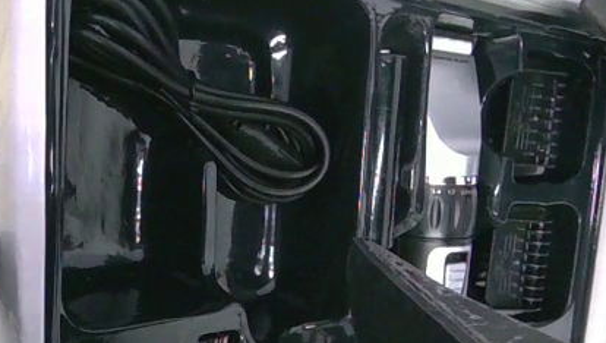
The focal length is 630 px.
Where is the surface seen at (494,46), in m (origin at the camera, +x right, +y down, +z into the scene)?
(0.066, -0.044, 0.238)

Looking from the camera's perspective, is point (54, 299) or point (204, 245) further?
point (204, 245)

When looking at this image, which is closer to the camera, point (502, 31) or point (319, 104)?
point (319, 104)

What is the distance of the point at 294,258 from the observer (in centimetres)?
19.6

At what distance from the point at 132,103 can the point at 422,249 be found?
0.372 ft

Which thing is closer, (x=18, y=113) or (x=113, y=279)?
(x=18, y=113)

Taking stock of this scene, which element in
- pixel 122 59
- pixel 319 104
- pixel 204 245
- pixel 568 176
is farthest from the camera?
pixel 568 176

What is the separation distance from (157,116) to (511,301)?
0.513ft

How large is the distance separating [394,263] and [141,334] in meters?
0.075

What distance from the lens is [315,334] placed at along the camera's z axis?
0.199m

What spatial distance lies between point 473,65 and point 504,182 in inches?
1.75

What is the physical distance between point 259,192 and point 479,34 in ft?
0.338

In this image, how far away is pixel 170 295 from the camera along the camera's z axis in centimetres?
17.1

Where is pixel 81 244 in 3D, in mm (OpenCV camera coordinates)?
(-57, 19, 155)

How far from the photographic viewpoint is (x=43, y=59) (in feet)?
0.430

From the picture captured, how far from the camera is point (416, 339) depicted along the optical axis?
0.107 metres

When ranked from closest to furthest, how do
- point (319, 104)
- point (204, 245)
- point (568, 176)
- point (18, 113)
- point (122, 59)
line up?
point (18, 113)
point (122, 59)
point (204, 245)
point (319, 104)
point (568, 176)

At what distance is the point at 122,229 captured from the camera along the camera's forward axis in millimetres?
162

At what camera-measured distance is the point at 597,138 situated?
266 mm

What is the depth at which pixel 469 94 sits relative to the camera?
235 mm

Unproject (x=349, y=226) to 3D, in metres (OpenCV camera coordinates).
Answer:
(0.013, 0.017, 0.200)

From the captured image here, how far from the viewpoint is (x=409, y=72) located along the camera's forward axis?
0.702 feet
